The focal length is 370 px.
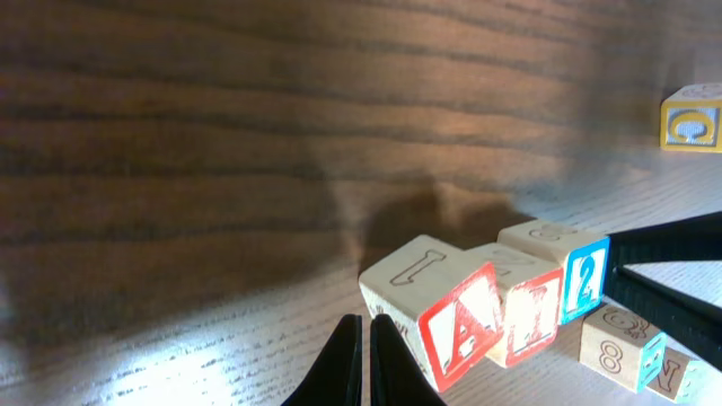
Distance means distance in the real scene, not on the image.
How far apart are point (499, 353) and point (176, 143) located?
11.3cm

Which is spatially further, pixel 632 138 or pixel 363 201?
pixel 632 138

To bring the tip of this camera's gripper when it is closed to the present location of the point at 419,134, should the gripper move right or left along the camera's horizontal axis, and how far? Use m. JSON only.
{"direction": "right", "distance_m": 0.019}

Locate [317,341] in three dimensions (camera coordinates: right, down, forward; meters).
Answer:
(-0.015, 0.043, 0.116)

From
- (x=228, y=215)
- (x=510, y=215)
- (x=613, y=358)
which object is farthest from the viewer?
(x=613, y=358)

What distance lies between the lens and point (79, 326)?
0.081 meters

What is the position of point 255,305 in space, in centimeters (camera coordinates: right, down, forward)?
(-3.0, 2.8, 10.2)

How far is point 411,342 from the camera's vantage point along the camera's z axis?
100mm

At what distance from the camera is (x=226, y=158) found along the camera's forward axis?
0.091 m

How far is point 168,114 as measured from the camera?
0.269 ft

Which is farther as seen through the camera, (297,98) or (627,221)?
(627,221)

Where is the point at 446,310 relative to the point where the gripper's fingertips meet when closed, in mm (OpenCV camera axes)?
(23, -5, 2)

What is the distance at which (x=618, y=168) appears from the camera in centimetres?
19.9

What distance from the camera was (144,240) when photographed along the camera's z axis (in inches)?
3.33

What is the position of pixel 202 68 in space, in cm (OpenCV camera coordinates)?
(-3.7, -3.1, 8.4)

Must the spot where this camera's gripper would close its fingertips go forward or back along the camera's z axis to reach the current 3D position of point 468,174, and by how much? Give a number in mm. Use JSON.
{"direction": "forward", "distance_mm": 42}

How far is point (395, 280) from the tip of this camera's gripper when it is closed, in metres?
0.020

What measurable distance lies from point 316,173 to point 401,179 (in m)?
0.030

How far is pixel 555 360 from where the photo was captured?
203mm

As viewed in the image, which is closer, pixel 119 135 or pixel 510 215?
pixel 119 135

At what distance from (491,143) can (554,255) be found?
0.047 metres

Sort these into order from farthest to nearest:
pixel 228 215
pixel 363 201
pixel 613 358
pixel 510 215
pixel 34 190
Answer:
pixel 613 358 > pixel 510 215 > pixel 363 201 > pixel 228 215 > pixel 34 190

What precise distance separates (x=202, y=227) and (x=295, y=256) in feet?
0.088

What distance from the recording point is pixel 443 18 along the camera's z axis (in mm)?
117

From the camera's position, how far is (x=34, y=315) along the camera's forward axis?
0.250 feet

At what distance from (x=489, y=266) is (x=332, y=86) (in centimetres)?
6.8
